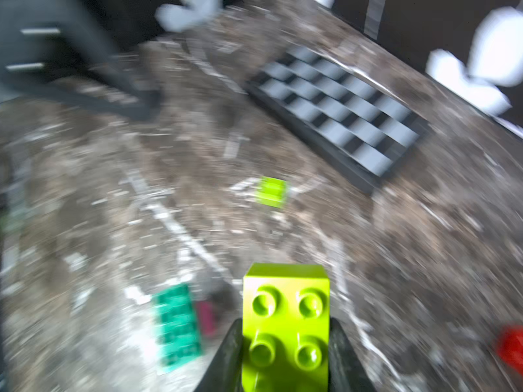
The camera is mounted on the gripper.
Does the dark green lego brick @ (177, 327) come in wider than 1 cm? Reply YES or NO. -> YES
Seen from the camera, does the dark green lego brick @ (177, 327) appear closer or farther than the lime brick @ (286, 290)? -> farther
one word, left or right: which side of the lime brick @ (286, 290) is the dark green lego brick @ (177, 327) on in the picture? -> left
